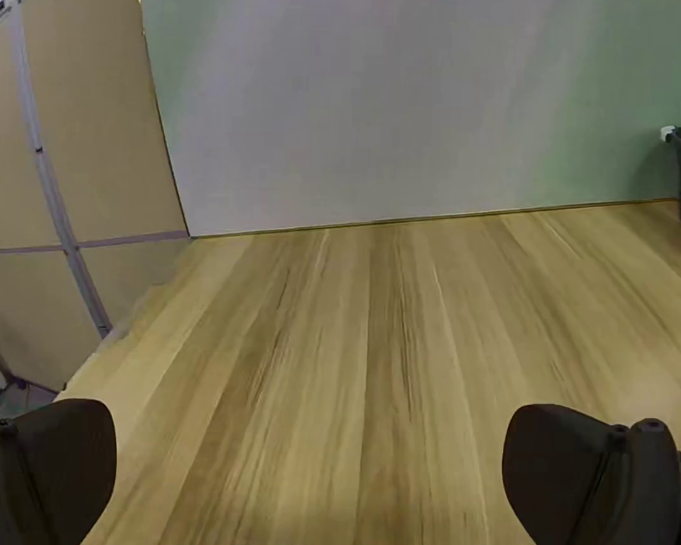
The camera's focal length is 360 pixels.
How far from the camera would you say the spot at pixel 474,21 is?
The spot at pixel 474,21 is at a depth of 17.8 inches.
How far from the camera would you say the spot at pixel 80,20 is?
The spot at pixel 80,20 is at a depth of 18.9 inches.
How far from the camera would you say the spot at pixel 387,61 is?
The spot at pixel 387,61 is at a depth of 19.7 inches.
How far from the camera would you say the spot at pixel 41,362 is?
The spot at pixel 41,362 is at a depth of 42.6 inches.
How far from the camera would you say the spot at pixel 67,447 is?
The spot at pixel 67,447 is at a depth of 2.4 inches.
How far from the camera would you say the spot at pixel 478,119 is?
The spot at pixel 478,119 is at a depth of 20.8 inches.
Distance of the spot at pixel 324,30 from the lens?
The distance between the lens and the spot at pixel 324,30 is 19.0 inches.
I need the actual distance from the spot at pixel 67,447 to the spot at pixel 474,21, not the on-screen one.
Between the spot at pixel 67,447 and the spot at pixel 474,21, the distance is 25.3 inches.
